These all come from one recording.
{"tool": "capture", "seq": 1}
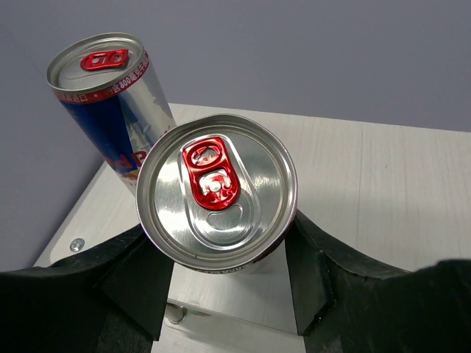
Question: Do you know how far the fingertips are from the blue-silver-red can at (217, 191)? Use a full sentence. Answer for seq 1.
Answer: The separation between the fingertips and the blue-silver-red can at (217, 191) measures 4.5 centimeters.

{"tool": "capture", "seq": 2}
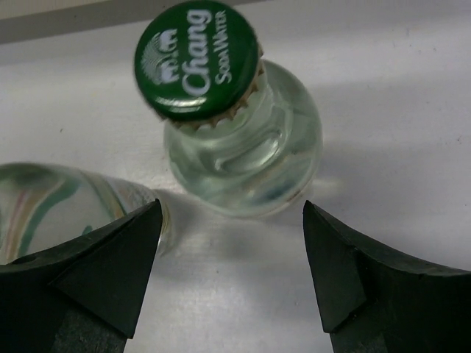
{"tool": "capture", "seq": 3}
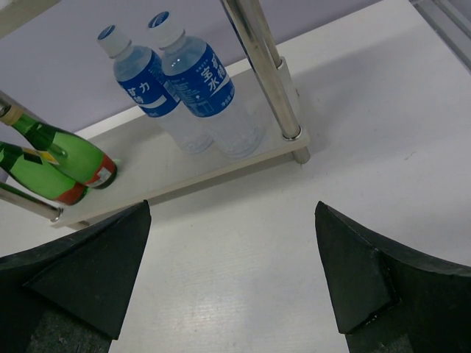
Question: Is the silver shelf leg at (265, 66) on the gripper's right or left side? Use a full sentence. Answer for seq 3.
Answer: With the gripper as reference, the silver shelf leg at (265, 66) sits to the right.

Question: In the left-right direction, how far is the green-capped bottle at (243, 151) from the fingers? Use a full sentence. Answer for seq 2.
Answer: With respect to the gripper tips, the lateral displacement of the green-capped bottle at (243, 151) is 0.6 centimeters to the right.

